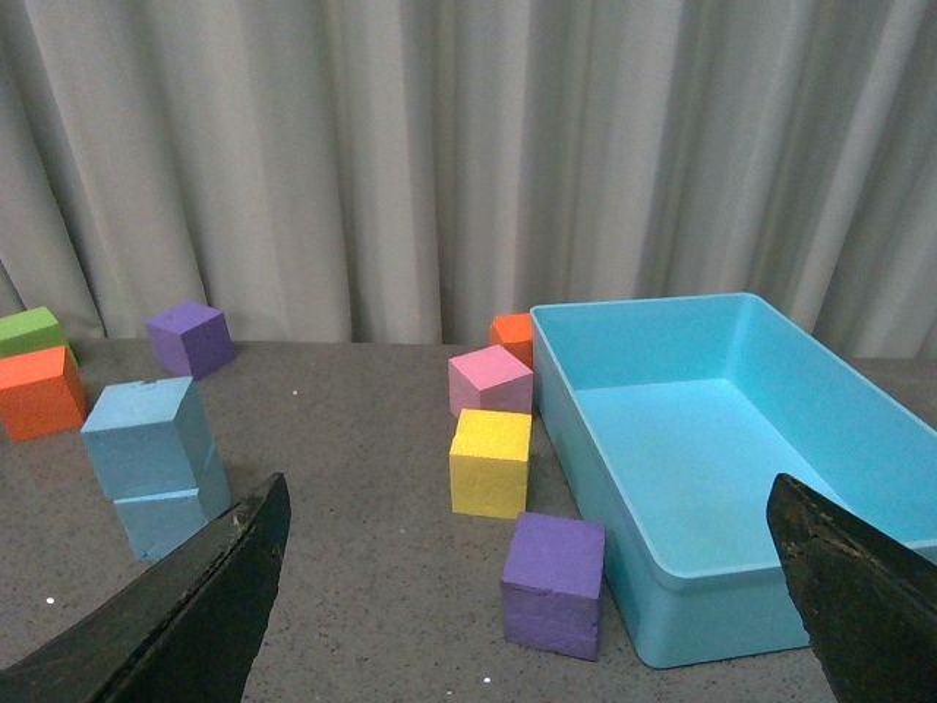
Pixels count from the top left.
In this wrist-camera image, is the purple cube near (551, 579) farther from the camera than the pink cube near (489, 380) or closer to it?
closer
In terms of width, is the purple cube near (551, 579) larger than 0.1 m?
nope
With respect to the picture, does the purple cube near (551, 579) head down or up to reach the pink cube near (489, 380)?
up
